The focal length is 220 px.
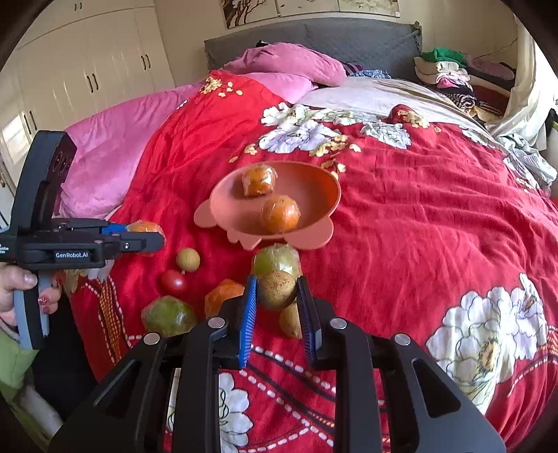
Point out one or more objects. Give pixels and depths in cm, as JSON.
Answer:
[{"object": "pink bowl", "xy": [324, 190], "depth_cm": 24.6}, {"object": "red blanket", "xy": [419, 226], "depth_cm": 18.4}, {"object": "small brown fruit", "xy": [277, 290], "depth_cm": 10.6}]

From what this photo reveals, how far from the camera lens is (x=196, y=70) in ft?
6.314

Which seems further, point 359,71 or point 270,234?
point 359,71

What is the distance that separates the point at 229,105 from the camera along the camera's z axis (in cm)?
42.0

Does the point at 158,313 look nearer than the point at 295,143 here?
Yes

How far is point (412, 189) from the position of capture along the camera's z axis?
222 millimetres

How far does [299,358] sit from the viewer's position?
0.136m

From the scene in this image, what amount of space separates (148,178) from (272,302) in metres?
0.392

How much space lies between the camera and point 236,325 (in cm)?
7.4

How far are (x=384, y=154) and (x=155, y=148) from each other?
0.415 meters

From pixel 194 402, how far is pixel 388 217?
0.225 metres

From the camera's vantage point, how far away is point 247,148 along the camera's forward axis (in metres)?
0.353

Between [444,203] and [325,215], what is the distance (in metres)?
0.154

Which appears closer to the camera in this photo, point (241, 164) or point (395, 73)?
point (241, 164)

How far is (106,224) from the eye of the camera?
177 mm

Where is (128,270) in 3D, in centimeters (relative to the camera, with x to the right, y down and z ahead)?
(-17.4, 4.8, 20.6)

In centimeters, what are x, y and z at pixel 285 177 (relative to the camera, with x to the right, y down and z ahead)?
(1.2, -6.9, 27.8)

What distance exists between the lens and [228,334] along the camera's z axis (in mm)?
71
